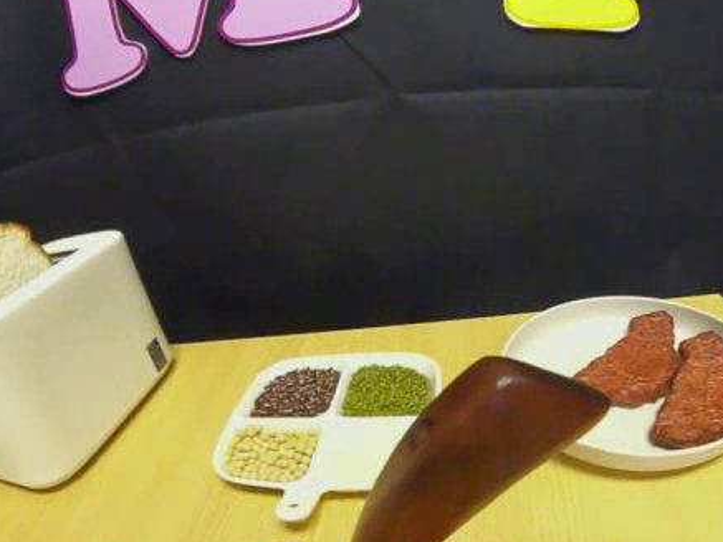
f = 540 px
Q: Please tell me the depth of the point at (649, 293) as seen from the camera. I need it in cm. Round it. Digits only.
A: 58
Q: The point at (68, 408) — depth? I need it in cm. Round it. Digits only.
A: 35
Q: What is the true 3D distance from the point at (649, 293) to the point at (556, 346)? I need it in cm. Round it. Digits only.
A: 27
